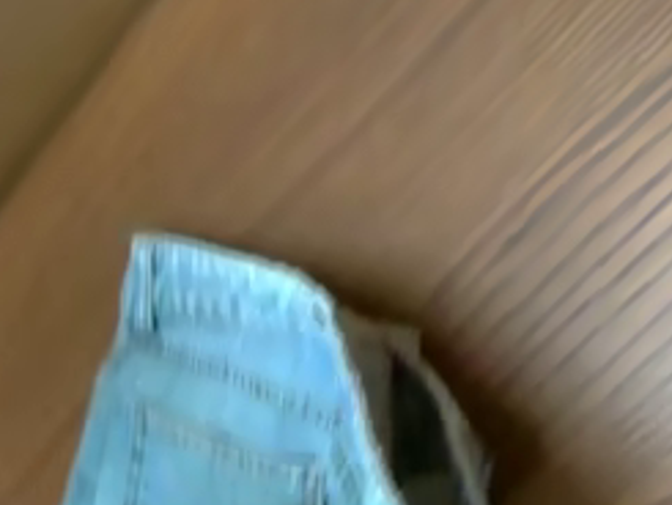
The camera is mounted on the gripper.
[request] 10 inches: is pixel [31, 404] farther than that from the camera?
[reply] Yes
[request] What is the distance between the camera and pixel [154, 489]?
[reply] 18.8 inches
[request] Say whether pixel [138, 166] is located less than 8 inches from the camera that shot this.
[reply] No
